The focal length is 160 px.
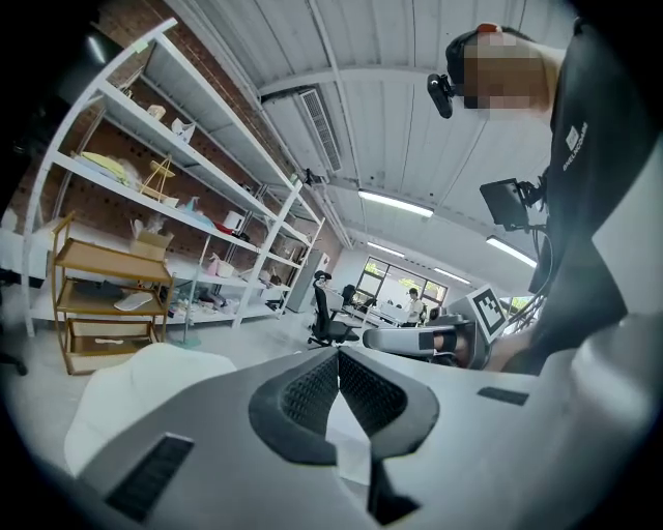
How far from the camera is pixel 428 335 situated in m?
0.15

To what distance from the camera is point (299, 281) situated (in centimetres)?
346.7

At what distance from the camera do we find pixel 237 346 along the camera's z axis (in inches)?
55.03

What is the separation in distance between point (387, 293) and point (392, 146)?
436.5cm

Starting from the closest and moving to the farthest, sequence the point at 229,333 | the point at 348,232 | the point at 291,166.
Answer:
1. the point at 229,333
2. the point at 291,166
3. the point at 348,232

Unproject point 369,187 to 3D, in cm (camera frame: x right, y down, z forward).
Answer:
(63.3, -152.8, 265.6)

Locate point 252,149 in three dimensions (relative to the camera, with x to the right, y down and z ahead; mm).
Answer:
(-771, -1130, 1143)

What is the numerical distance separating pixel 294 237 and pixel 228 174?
4.820 feet

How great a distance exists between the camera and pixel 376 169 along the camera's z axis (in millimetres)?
2176

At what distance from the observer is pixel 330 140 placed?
1.68 meters

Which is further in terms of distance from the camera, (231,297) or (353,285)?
(353,285)

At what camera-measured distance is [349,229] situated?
464.3 cm

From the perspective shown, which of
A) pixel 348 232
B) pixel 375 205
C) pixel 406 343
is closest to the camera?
pixel 406 343

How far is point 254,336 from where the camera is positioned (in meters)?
1.73

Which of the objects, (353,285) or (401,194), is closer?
(401,194)

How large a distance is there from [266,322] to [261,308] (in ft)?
0.80

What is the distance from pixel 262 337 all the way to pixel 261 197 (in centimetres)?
191.5

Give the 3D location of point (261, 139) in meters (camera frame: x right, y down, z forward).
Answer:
(-0.985, -1.766, 1.620)

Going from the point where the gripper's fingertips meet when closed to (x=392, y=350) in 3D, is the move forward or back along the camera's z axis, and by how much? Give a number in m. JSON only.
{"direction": "forward", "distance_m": 0.045}

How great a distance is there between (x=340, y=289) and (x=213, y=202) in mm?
4545

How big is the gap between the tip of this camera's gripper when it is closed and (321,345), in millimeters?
2261

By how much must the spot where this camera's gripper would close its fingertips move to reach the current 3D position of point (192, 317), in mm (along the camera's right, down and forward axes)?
(-1357, 391, 1032)

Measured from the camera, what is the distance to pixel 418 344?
0.15m

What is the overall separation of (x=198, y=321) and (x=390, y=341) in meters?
1.77

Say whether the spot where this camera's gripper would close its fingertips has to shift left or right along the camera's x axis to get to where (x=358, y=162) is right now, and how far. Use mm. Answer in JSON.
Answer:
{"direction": "right", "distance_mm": 372}

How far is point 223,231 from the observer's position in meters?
1.20

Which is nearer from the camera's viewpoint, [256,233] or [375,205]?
[256,233]
